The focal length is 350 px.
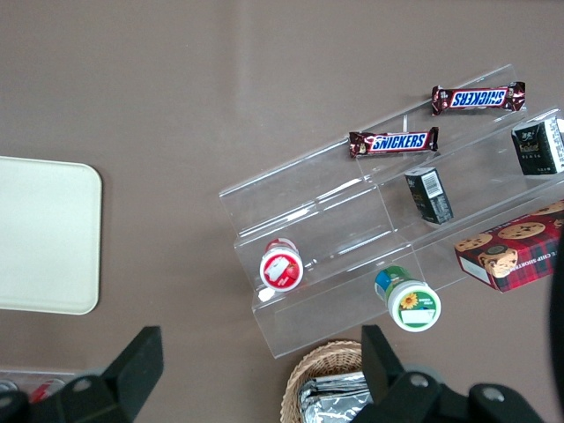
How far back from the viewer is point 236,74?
0.560 m

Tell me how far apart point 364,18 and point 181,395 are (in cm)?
70.3

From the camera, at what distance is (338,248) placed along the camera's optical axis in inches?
23.29

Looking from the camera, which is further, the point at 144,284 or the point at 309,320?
the point at 144,284

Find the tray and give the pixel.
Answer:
[48,233]

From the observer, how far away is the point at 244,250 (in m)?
0.564

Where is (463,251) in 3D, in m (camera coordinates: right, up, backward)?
(0.210, -0.051, -0.418)

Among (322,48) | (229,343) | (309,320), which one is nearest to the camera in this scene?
(309,320)

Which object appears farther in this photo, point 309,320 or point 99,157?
point 99,157

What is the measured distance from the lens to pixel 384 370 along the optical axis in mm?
108

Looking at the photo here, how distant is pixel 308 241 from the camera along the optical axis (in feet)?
1.928

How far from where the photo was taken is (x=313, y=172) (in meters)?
0.574

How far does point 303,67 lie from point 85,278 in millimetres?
503

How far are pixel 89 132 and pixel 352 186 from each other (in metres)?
0.436

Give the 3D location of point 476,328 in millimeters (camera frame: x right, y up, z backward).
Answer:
(325, -206, -607)

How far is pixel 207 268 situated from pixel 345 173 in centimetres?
28.1

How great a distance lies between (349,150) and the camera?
0.564m

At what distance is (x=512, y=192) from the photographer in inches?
21.88
